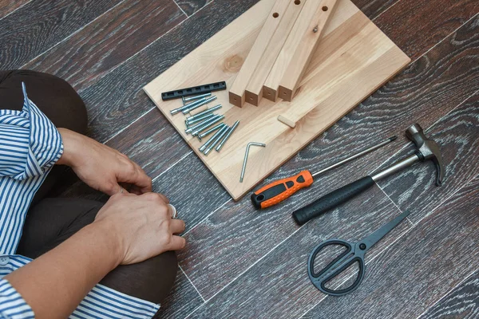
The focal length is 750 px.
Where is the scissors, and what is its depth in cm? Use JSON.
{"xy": [346, 258], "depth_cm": 130.8}
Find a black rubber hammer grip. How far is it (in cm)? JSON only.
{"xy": [332, 200], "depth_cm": 131.9}
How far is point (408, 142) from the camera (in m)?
1.381
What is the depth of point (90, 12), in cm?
149.3
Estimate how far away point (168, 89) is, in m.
1.404
